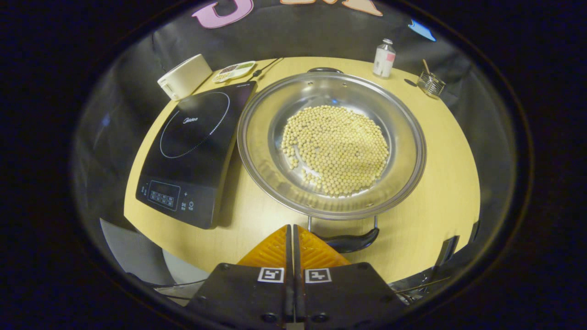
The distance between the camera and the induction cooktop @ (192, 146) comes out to 0.204 meters.
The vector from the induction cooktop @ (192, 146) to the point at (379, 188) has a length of 0.308 meters.
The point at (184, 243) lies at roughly 0.189 meters from the camera.
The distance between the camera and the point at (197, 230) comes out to 0.200 meters.
